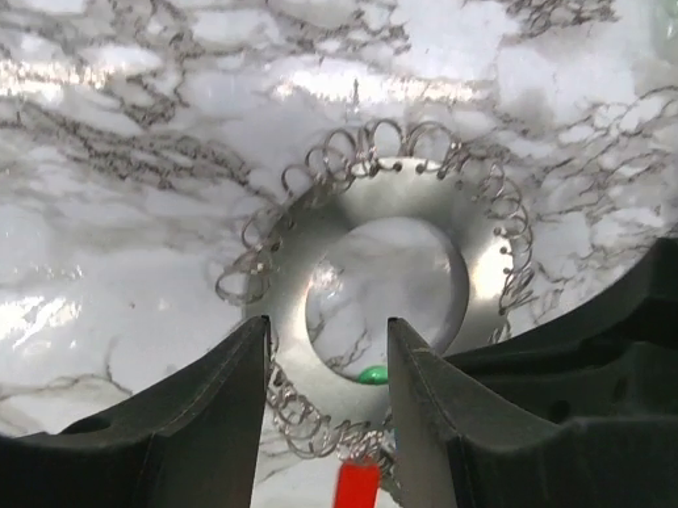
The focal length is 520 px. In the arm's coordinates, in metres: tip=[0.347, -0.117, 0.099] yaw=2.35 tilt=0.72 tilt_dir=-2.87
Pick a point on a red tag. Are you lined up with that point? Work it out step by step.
Red tag: at (359, 482)
Where the gripper would land if it went straight down: (259, 262)
Error right in the picture ~ 0.048 m
Error up in the picture ~ -0.128 m
Picture right, in the arm's axes = (cos(yaw), sin(yaw)) = (cos(2.35), sin(2.35)) = (-0.703, 0.711)
Picture up, in the arm's axes = (-sin(yaw), cos(yaw)) = (-0.711, -0.703)
Move = error right * picture right + error up * picture up = 0.048 * (-0.703, 0.711) + (-0.128) * (-0.711, -0.703) = (0.057, 0.124) m
Goal = tip + move = (0.347, -0.117) + (0.057, 0.124) = (0.404, 0.007) m
Length of the move = sqrt(0.057**2 + 0.124**2) = 0.136 m
Lined up (within 0.02 m)? 0.136 >= 0.02, so no
